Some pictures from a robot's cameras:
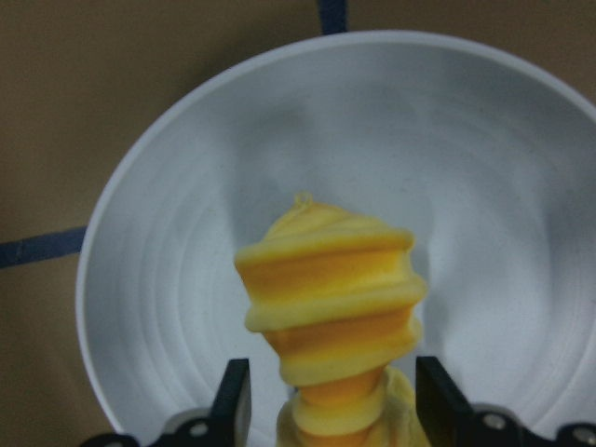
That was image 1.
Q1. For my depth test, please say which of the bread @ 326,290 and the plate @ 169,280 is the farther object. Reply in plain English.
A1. I think the plate.

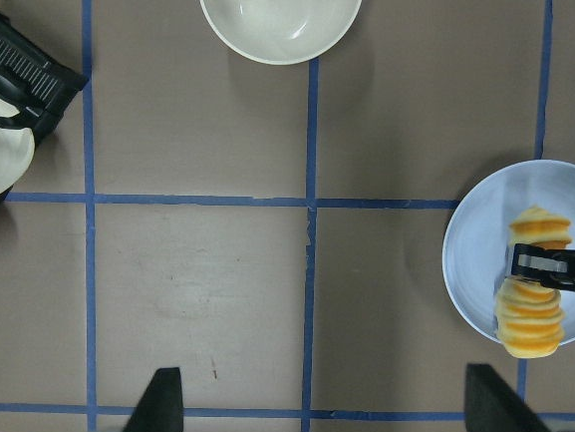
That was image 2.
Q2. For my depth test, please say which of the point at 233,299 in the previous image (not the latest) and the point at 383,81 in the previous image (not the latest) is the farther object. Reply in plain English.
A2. The point at 233,299 in the previous image (not the latest), it's more distant.

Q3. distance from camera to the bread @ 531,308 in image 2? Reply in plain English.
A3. Somewhere near 45.7 centimeters.

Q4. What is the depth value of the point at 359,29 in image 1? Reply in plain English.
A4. It's roughly 14.4 centimeters from the lens.

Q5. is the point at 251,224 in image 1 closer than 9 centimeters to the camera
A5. no

